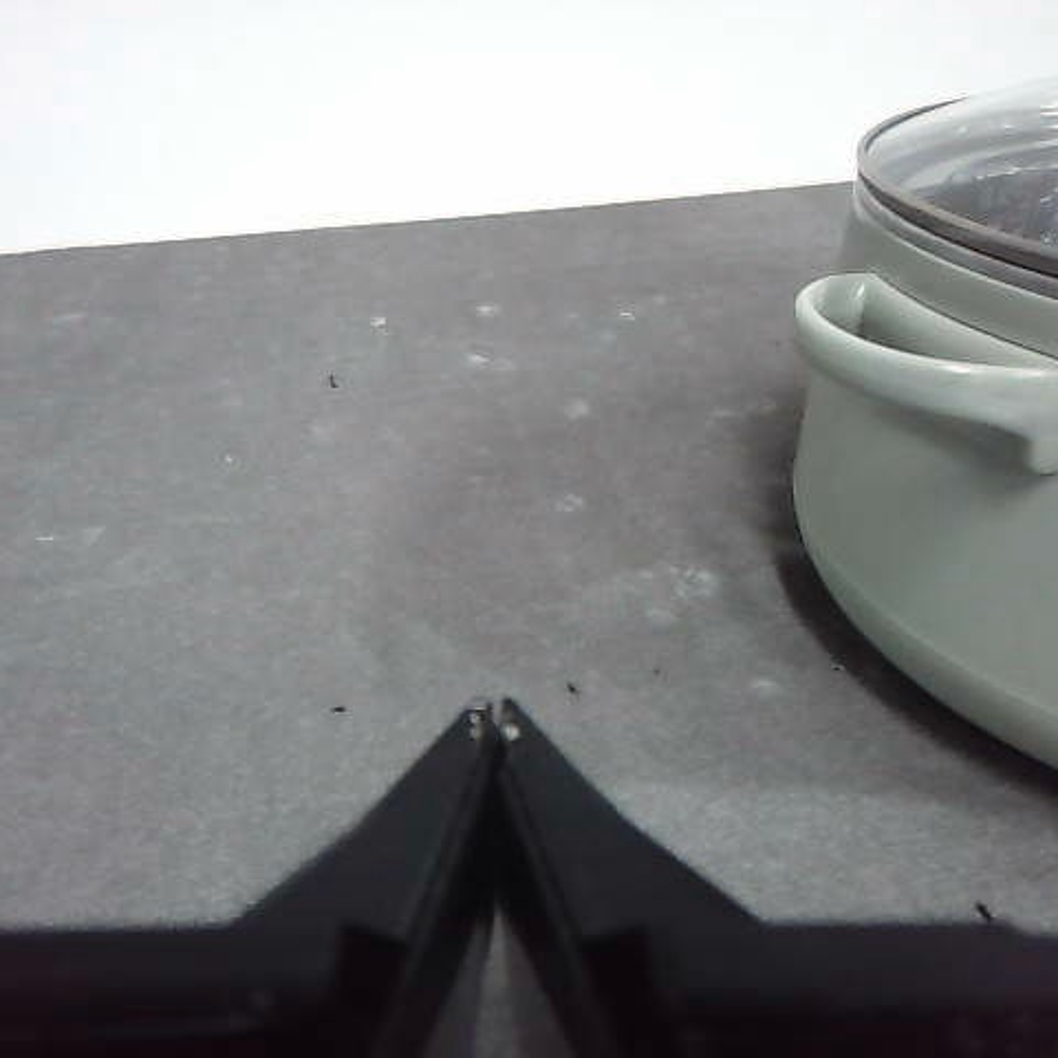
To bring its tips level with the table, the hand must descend 117 mm.
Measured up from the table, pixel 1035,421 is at 110 mm.
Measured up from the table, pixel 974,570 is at 64 mm.
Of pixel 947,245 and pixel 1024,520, pixel 1024,520 is lower.
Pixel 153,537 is 0 mm above the table.
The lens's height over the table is 212 mm.
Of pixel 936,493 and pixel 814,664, pixel 936,493 is higher.
